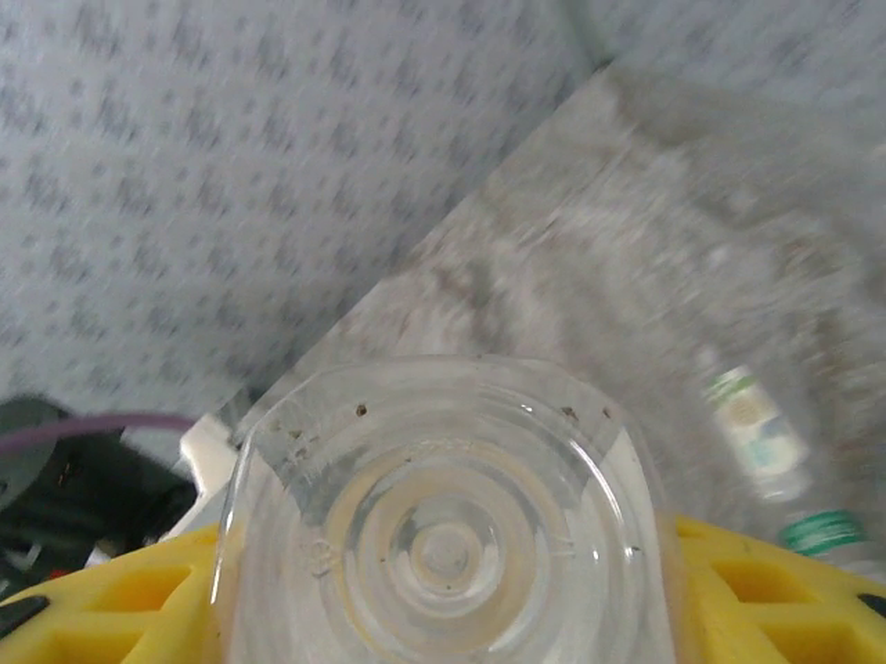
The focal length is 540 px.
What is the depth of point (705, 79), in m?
0.63
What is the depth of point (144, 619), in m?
0.06
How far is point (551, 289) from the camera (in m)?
0.59
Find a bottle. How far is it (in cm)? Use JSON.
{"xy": [820, 536], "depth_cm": 31.0}
